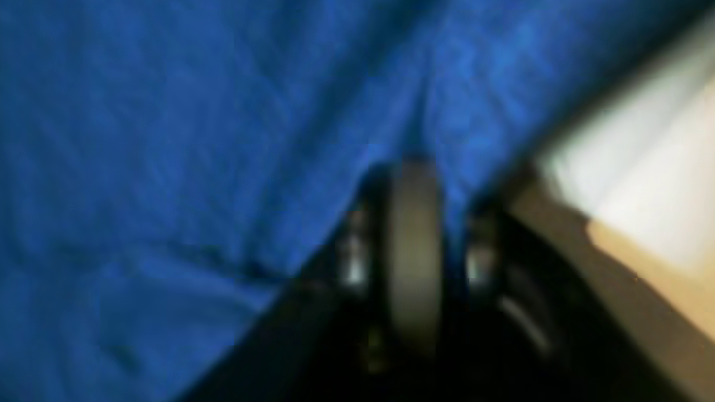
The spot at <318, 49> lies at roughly 0.126 metres from the camera.
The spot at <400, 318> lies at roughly 0.092 metres from the camera.
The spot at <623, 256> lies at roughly 0.101 metres from the camera.
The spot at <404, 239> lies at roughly 0.094 metres from the camera.
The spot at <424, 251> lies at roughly 0.093 metres from the camera.
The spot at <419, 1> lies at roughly 0.114 metres from the camera.
